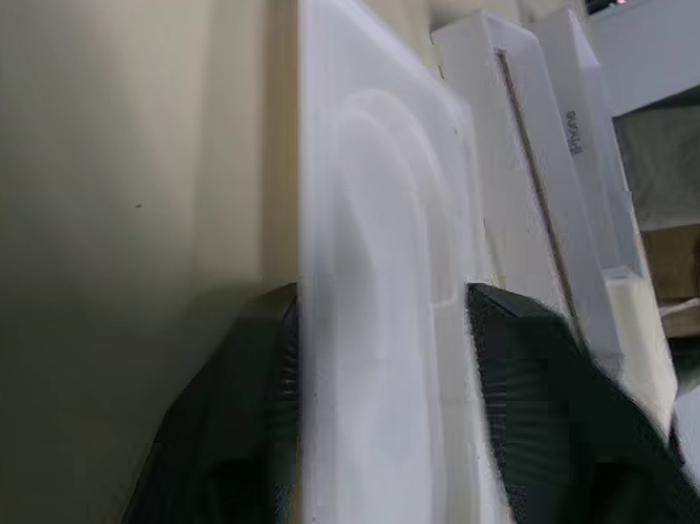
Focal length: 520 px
nearer of the spot at pixel [207, 125] and the spot at pixel [477, 60]	the spot at pixel [207, 125]
nearer of the spot at pixel [26, 253] and the spot at pixel [492, 254]	the spot at pixel [26, 253]
depth of the spot at pixel [188, 313]	87 millimeters
the spot at pixel [131, 97] z-depth	86 millimeters
camera-to-spot at pixel [477, 333] distance	95 millimeters
